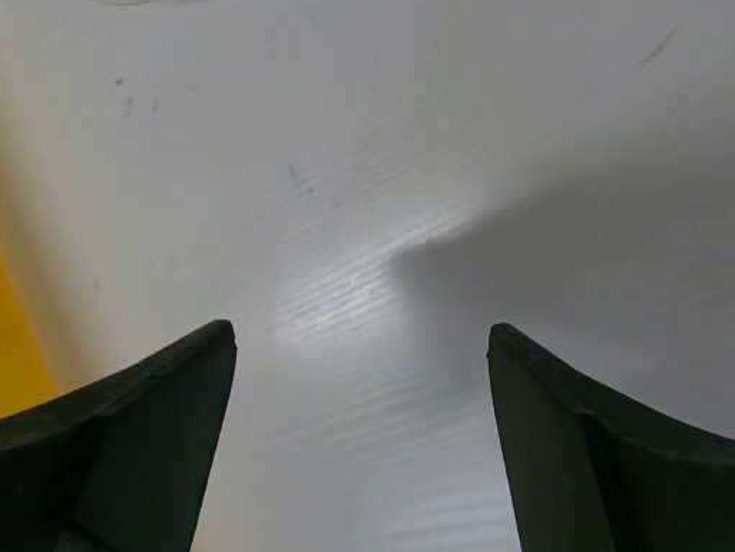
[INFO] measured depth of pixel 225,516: 24.4 cm
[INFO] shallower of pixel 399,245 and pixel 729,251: Pixel 729,251
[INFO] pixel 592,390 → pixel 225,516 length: 19.8 cm
